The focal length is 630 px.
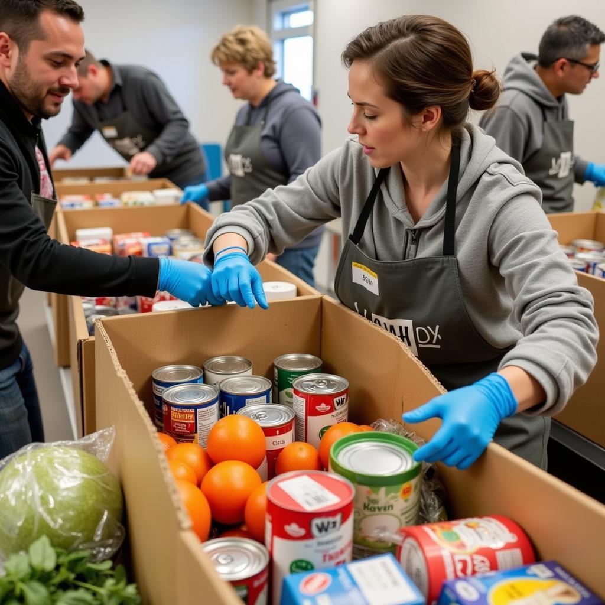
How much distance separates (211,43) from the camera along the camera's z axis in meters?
7.16

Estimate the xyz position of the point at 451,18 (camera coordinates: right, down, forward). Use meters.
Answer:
(1.00, -1.91, 4.22)

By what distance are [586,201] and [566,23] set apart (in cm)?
121

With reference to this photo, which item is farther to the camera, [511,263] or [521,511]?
[511,263]

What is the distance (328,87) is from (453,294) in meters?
4.72

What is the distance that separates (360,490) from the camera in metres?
0.88

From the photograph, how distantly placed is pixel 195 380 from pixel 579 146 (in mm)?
3095

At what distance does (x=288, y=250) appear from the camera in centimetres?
303

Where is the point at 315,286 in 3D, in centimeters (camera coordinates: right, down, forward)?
(11, -14, 526)

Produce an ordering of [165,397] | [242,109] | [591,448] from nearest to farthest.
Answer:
[165,397] → [591,448] → [242,109]

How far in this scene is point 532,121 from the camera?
9.20 ft

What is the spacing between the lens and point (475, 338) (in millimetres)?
1377

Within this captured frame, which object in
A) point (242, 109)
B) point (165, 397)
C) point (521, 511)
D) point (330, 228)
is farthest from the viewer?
point (330, 228)

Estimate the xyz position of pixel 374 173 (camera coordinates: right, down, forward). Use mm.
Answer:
(174, -312, 1520)

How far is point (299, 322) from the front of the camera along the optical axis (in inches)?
62.5

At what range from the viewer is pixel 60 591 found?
80 cm

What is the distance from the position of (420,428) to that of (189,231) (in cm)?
201

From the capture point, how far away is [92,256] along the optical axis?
5.04 ft

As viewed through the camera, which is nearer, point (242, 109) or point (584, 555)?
point (584, 555)

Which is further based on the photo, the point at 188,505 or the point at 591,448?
the point at 591,448

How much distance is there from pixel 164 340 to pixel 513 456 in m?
0.85

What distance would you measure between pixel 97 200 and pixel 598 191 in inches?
102

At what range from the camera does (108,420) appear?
1196 mm
